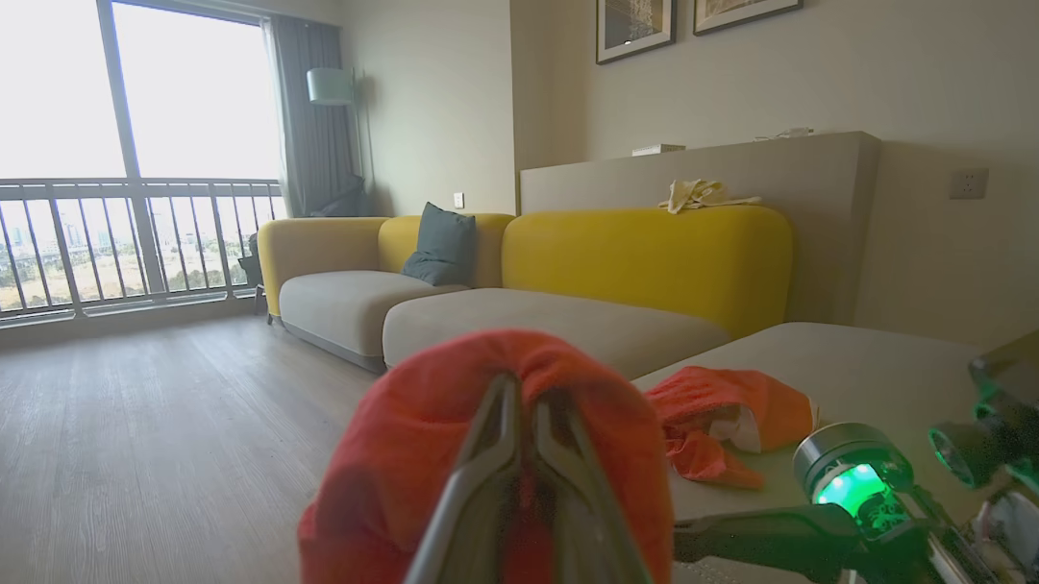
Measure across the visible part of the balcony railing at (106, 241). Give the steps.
Real size ≈ 73.4 cm
Edges: (106, 179), (107, 308)
Size in pixels = √((107 − 106)² + (308 − 179)²) = 129 px
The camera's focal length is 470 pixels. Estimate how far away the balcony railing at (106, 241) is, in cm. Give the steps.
Distance = focal length × real size / size in pixels = 470 × 73.4 / 129 = 267.4 cm
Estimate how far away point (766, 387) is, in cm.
58.1
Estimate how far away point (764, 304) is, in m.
1.31
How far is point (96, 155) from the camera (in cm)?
251.7
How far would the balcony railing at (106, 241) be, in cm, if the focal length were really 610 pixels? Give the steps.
Distance = focal length × real size / size in pixels = 610 × 73.4 / 129 = 347.1 cm
